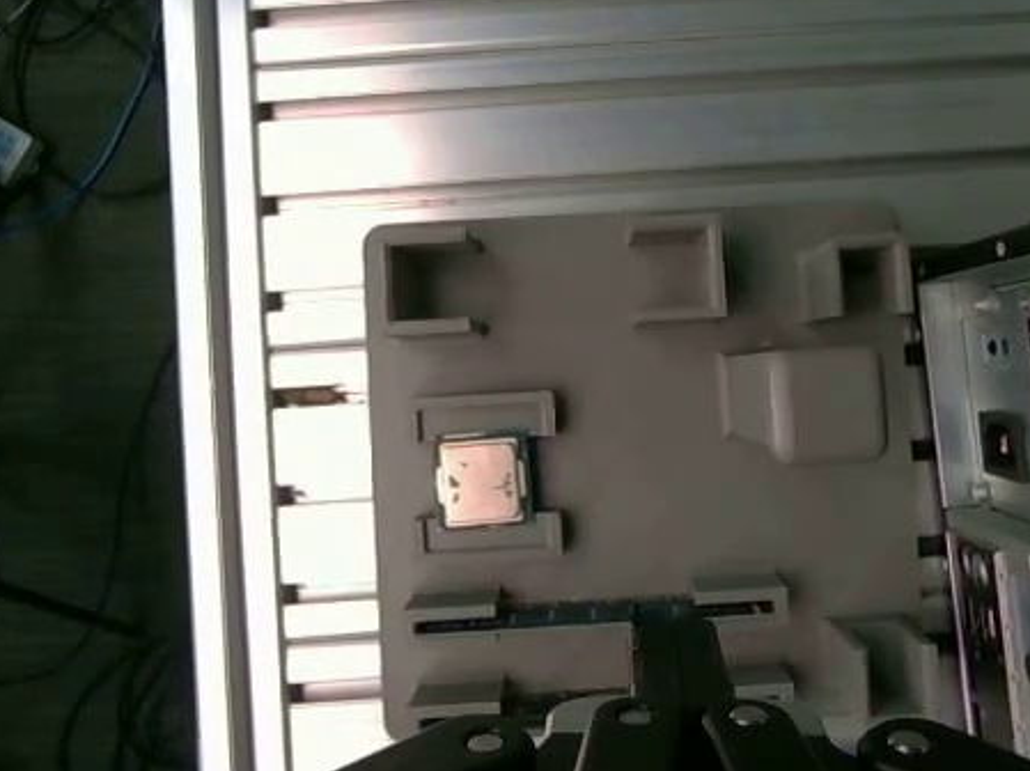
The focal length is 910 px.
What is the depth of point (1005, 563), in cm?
31.2
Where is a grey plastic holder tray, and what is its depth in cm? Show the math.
Pixel: (698, 377)
Endpoints: (378, 491), (928, 466)
Span in the image = √((928 − 378)² + (491 − 466)²) = 551 px
Physical span ≈ 22.5 cm
Distance = focal length × physical span / span in the image = 910 × 22.5 / 551 = 37.2 cm
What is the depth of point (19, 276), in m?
1.200
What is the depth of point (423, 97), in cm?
38.0
